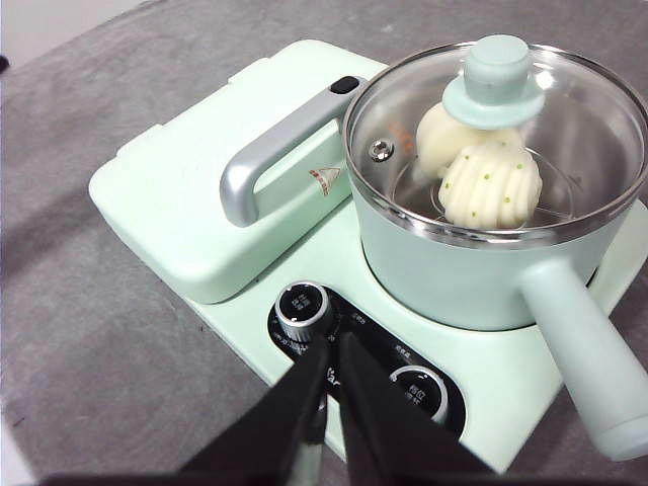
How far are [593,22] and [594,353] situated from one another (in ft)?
1.715

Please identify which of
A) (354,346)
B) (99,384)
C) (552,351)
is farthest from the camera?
(99,384)

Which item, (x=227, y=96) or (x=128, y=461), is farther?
(x=227, y=96)

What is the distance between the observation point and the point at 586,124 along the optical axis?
0.265m

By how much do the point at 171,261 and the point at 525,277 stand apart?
0.211 meters

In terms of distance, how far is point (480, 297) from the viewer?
24.1cm

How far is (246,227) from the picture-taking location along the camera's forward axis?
29.9 centimetres

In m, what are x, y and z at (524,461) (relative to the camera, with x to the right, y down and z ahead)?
(0.115, 0.131, 0.274)

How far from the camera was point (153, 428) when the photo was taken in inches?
12.55

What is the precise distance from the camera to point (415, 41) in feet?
1.922

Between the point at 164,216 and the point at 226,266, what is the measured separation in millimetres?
66

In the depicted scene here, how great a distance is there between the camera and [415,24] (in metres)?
0.610

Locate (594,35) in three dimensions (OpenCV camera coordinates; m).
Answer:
(0.306, -0.240, 0.534)

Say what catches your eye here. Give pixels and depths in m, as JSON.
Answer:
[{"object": "steamer", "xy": [447, 258], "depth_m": 0.224}, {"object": "smooth bun", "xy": [437, 141], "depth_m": 0.282}]

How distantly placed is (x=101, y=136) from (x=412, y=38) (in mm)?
404

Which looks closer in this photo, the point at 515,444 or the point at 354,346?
the point at 354,346

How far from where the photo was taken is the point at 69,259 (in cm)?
43.1

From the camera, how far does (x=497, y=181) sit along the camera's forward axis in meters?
0.246
